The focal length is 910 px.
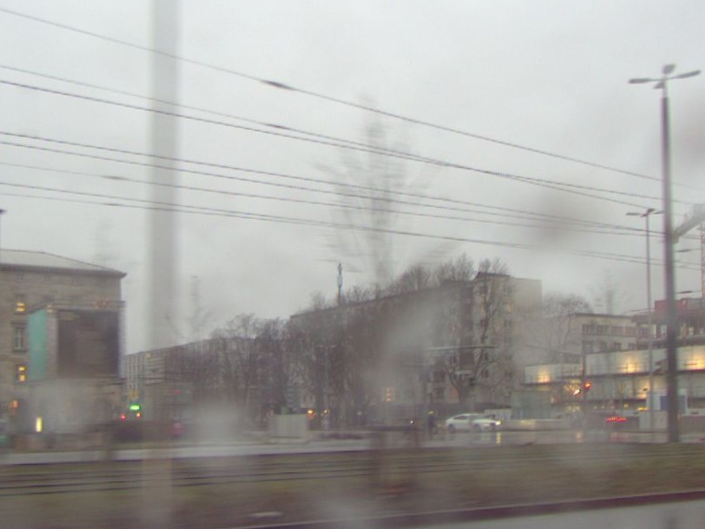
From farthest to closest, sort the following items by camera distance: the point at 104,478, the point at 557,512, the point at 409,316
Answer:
the point at 409,316 > the point at 104,478 > the point at 557,512

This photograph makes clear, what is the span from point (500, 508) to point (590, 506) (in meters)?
1.74

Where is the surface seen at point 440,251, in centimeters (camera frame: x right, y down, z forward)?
(125, -14, 1379)

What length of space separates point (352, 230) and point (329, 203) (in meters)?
0.59

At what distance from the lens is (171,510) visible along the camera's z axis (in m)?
11.3

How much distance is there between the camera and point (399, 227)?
13.7 m

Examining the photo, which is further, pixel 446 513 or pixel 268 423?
pixel 268 423

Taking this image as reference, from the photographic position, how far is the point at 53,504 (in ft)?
38.9

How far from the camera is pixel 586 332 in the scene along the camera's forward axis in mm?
35023

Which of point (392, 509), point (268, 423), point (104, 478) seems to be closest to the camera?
point (392, 509)

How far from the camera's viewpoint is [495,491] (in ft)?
44.2

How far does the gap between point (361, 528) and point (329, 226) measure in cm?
451

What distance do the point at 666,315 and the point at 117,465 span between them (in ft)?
85.3

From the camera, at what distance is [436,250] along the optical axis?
13.9m

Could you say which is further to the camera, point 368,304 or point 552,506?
point 368,304

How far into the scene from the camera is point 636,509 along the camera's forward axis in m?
13.4

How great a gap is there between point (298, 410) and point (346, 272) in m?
31.1

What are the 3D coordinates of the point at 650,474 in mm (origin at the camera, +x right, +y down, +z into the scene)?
(5264, 3634, 16737)

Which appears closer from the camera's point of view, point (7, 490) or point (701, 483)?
point (7, 490)

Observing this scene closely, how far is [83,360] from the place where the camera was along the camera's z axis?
186ft

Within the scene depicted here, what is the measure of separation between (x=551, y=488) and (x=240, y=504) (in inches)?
191

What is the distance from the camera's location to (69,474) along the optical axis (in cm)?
1690

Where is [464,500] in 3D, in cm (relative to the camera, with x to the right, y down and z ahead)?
(147, 300, 1207)
